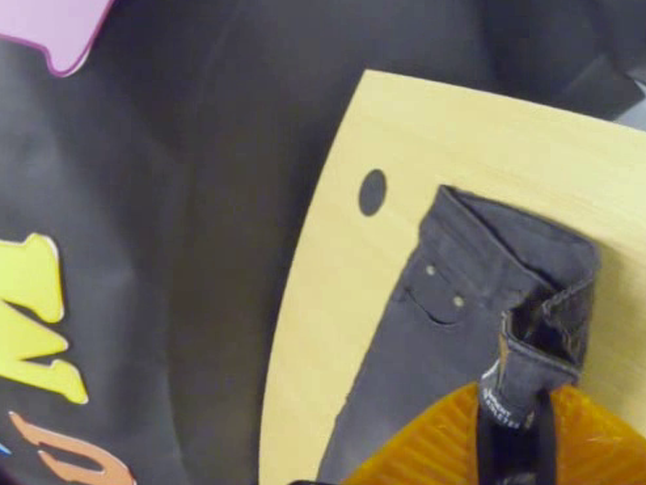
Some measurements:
Operator: What distance separates the spot at pixel x=222, y=119 from the camera? [centimetres] Digits only.
Robot: 52.1
Operator: How far does the spot at pixel x=287, y=383 lie from the point of view of this shot? [centimetres] Digits only.
Robot: 66.4
Operator: how far is the spot at pixel x=416, y=110 from the spot at pixel x=336, y=130 in real life
[centimetres] Digits only.
Robot: 19.1
Operator: Judging by depth only, is the spot at pixel x=336, y=130 nearer to the viewer than the spot at pixel x=188, y=1?
Robot: no
Operator: What's the depth of the spot at pixel x=416, y=110 in this frame? [centimetres] Digits only.
Robot: 42.0
Operator: Let me know the depth of the spot at pixel x=425, y=350. [centimetres] Digits only.
Robot: 35.4
